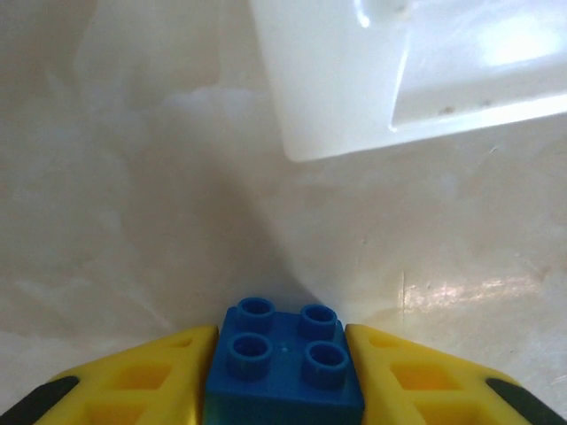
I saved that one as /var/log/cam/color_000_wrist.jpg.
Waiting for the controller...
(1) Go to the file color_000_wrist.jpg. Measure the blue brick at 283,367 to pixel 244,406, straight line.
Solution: Approximately 1.2 centimetres.
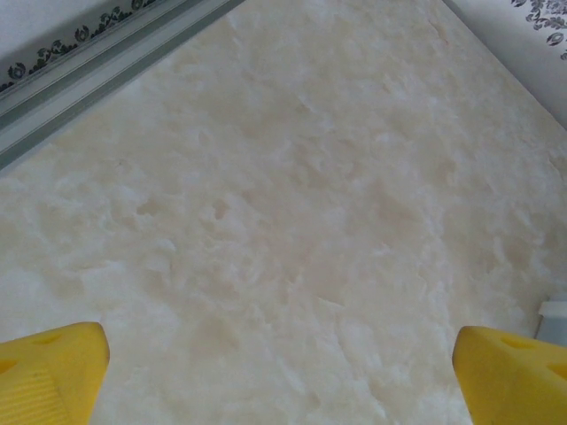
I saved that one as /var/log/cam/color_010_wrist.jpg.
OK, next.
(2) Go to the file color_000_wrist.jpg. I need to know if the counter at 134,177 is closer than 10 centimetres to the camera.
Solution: yes
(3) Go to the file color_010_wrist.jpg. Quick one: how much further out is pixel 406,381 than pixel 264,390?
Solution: Looks like 3.7 centimetres.
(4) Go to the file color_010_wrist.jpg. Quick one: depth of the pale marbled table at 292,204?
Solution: 27.0 centimetres.
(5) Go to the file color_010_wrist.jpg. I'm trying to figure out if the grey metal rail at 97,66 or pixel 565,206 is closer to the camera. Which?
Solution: The grey metal rail at 97,66 is nearer.
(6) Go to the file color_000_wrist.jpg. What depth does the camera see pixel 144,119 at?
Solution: About 8.3 centimetres from the camera.
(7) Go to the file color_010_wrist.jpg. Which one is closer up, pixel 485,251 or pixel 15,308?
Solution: Closer: pixel 15,308
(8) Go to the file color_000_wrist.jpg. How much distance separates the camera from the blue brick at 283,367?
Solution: That's 7.6 centimetres.
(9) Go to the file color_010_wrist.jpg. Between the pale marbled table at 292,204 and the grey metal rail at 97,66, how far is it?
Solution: Somewhere around 17.4 centimetres.
